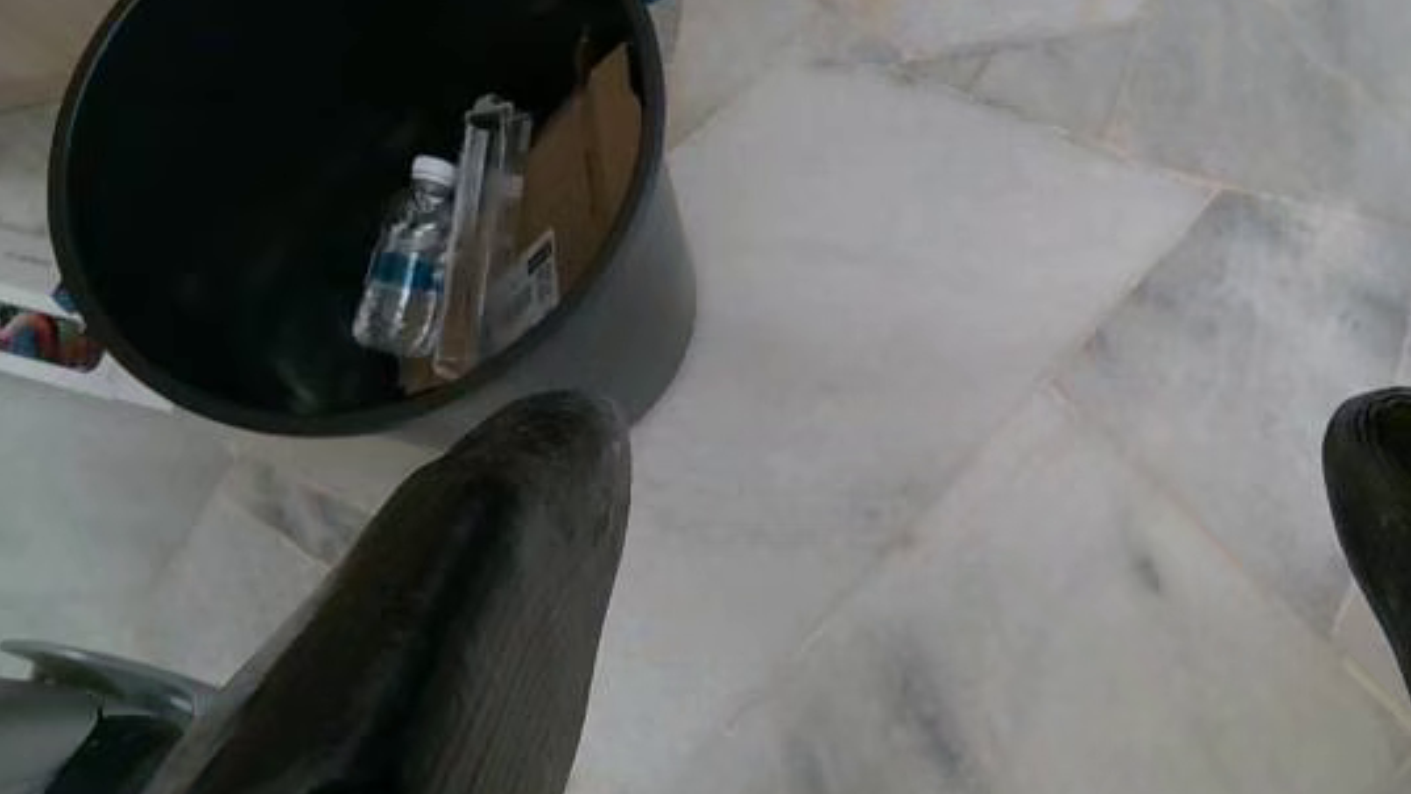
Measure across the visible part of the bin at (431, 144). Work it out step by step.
True size ~ 28.8 cm
Edge pixels: (47, 168), (664, 131)
Apparent size = sqrt((664 - 47)**2 + (168 - 131)**2) = 618 px
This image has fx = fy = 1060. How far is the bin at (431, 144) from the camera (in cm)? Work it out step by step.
Depth = focal length * true size / apparent size = 1060 * 28.8 / 618 = 49.4 cm
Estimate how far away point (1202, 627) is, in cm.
65.7
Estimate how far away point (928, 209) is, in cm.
74.3
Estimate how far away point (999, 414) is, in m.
0.701
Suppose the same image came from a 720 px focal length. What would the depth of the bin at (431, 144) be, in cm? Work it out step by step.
Depth = focal length * true size / apparent size = 720 * 28.8 / 618 = 33.6 cm
